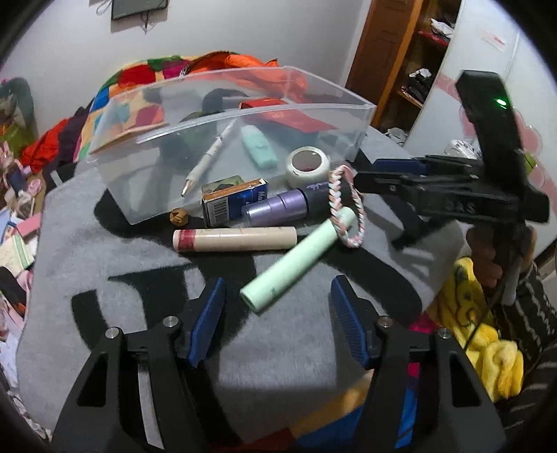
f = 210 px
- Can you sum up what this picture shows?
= Black robotic grippers reach over a dark grey surface where assorted small objects lie in front of a see-through container, with patterned and colourful fabric around the edges.
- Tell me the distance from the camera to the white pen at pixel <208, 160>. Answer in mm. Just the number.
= 147
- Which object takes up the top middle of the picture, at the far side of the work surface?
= It is a clear plastic bin with a few items inside.
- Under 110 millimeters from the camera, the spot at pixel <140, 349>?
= yes
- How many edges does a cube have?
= A cube has 12 edges.
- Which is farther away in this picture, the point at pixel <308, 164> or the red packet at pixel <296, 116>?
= point at pixel <308, 164>
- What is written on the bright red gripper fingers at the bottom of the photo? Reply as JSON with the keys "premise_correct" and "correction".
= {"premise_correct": false, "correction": "The gripper fingers at the bottom are black, not bright red, and no writing can be seen on them."}
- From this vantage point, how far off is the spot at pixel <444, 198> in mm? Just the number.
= 105
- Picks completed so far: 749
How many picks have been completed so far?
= So far, 749 picks have been completed.
